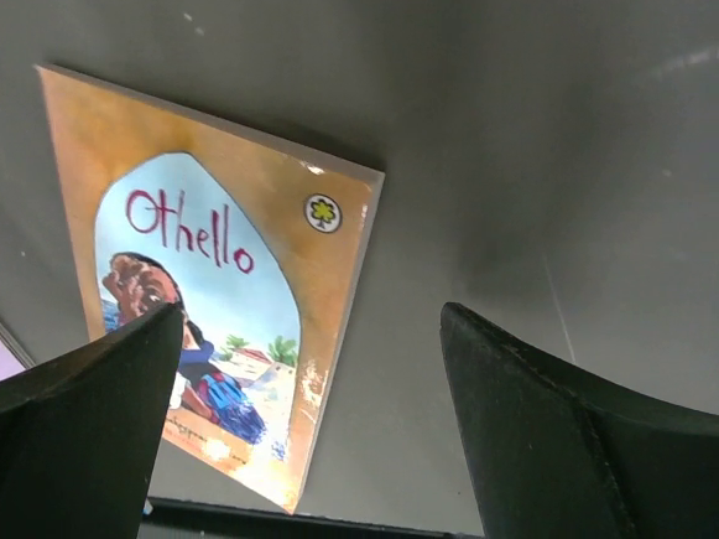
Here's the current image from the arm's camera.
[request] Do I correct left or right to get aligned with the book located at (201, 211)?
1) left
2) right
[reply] 1
